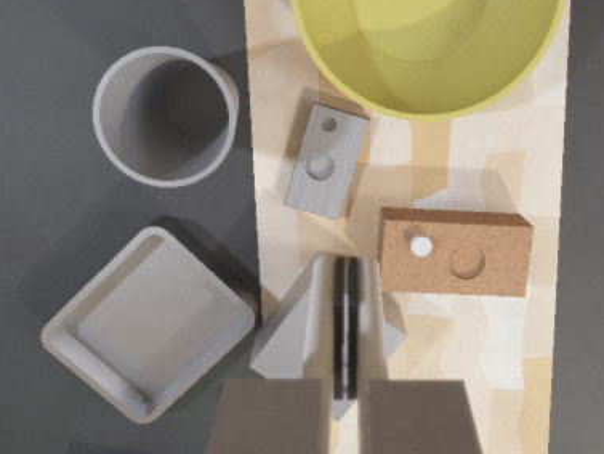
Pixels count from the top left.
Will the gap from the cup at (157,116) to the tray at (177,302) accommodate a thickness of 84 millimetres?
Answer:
no
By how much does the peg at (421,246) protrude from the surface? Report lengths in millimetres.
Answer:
7
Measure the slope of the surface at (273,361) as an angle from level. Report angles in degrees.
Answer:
0
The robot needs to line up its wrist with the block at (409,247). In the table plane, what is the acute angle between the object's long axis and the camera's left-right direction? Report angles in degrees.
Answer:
2
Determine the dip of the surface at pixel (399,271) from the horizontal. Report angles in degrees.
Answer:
0
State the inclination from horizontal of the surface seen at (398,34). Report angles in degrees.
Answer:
0
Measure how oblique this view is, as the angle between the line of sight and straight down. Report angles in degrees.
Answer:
17
